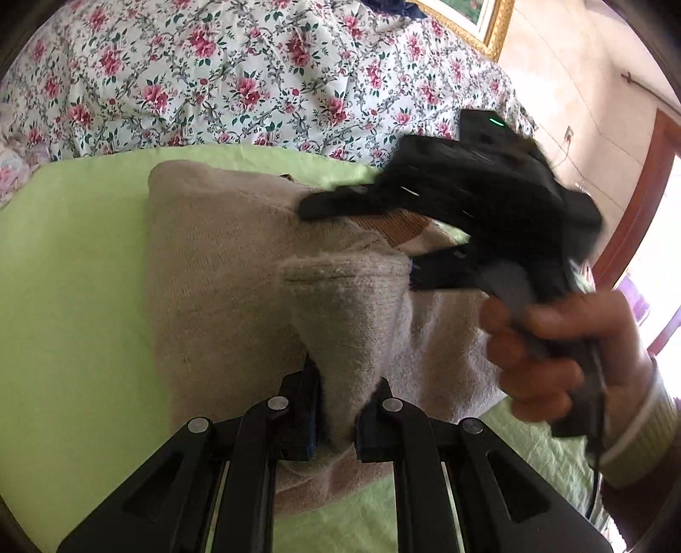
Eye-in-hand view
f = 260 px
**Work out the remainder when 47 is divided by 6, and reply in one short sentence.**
The remainder when 47 is divided by 6 is 5.

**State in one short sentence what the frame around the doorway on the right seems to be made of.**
The door frame seems to be made of reddish-brown wood.

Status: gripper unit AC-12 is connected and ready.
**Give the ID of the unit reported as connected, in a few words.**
Unit AC-12

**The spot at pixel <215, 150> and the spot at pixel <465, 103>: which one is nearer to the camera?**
spot at pixel <215, 150>

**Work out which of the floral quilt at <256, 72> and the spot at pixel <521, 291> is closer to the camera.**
spot at pixel <521, 291>

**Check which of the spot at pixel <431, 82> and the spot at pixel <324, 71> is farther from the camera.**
spot at pixel <431, 82>

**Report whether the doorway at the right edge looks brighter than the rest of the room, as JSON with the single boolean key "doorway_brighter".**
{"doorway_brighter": true}

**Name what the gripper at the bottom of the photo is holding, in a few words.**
A fold of beige fabric

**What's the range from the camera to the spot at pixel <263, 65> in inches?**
10.9

